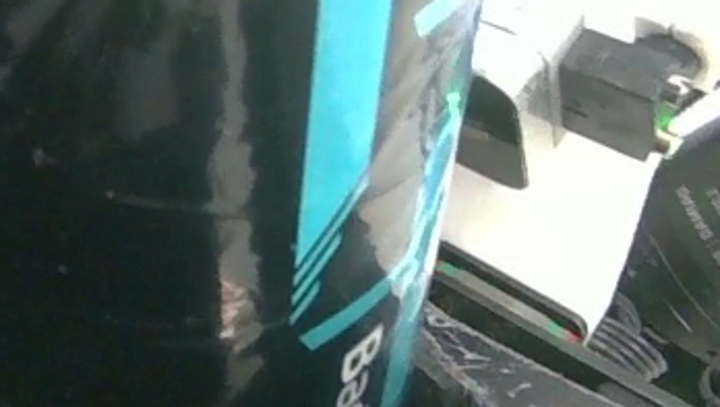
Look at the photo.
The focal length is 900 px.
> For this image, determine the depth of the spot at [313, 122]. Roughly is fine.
62 mm.
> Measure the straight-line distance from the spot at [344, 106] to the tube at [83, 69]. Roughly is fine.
19 mm.
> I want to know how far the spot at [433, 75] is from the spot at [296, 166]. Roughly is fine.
14 mm.
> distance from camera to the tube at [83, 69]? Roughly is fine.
53 mm.
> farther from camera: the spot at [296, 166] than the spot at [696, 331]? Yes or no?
No.
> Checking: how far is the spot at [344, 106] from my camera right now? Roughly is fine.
63 mm.
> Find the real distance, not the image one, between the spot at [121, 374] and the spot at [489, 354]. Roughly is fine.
49 mm.
